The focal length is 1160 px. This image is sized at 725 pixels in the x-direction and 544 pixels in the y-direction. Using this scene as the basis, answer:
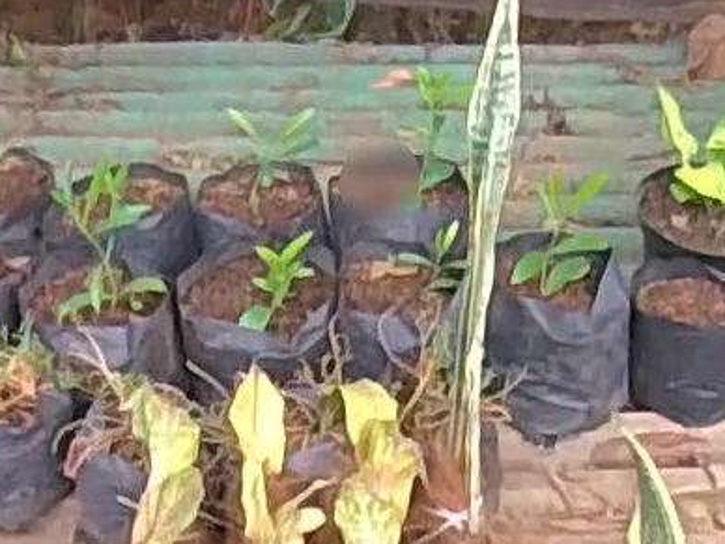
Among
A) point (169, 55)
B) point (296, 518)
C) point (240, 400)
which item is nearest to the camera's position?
point (296, 518)

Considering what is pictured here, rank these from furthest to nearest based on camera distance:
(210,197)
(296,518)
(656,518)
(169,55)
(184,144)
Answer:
(169,55) > (184,144) > (210,197) > (656,518) > (296,518)

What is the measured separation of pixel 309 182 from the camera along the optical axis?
1.27 m

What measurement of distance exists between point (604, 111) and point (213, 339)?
848 millimetres

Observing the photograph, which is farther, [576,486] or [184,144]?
[184,144]

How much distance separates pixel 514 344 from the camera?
1.10 metres

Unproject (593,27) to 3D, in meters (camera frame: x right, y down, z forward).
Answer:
(0.376, -0.399, 1.884)

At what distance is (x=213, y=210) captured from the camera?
1233 mm

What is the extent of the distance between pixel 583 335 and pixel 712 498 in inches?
7.36

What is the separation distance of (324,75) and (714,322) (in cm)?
83.8

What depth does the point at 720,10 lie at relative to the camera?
6.065 ft

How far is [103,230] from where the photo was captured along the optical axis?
109.0 cm

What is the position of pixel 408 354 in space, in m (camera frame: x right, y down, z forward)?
(0.041, 0.074, 1.053)

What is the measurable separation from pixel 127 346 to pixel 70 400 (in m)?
0.07

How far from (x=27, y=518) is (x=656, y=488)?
1.853ft

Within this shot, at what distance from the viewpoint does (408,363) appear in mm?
1051

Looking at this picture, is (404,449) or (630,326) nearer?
(404,449)

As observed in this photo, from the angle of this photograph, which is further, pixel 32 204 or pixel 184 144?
pixel 184 144

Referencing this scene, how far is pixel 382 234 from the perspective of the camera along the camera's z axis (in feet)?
3.84

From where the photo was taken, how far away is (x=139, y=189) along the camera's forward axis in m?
1.22

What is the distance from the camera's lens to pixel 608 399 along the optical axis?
1.14 m

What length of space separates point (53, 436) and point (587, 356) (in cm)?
49.6

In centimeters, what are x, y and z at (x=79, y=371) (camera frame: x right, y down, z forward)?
(-25.7, 9.0, 105.6)
